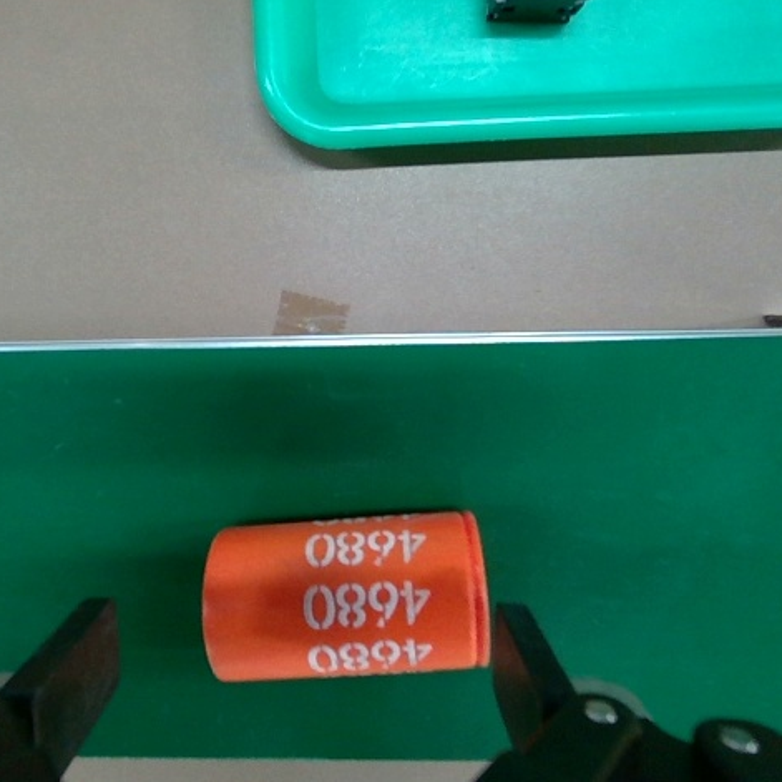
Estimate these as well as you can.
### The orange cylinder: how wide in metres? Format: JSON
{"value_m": 0.045}

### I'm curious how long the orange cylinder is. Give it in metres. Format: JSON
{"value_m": 0.081}

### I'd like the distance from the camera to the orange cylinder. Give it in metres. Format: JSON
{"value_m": 0.181}

